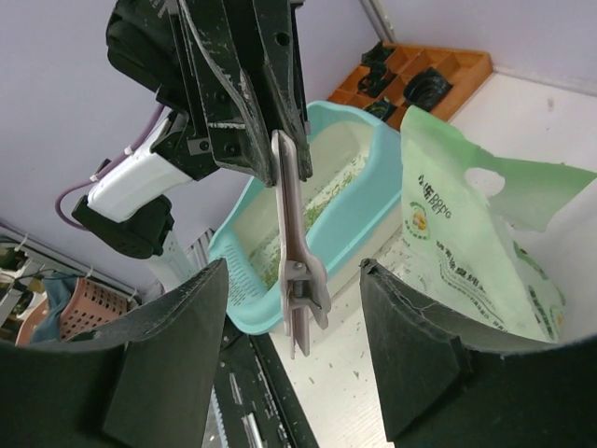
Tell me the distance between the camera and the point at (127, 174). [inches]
16.0 inches
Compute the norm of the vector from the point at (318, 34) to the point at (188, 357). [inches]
38.1 inches
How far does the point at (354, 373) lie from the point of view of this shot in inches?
22.8 inches
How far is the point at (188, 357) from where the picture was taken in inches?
3.7 inches
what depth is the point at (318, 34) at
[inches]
35.9 inches
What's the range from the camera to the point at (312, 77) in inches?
38.0 inches
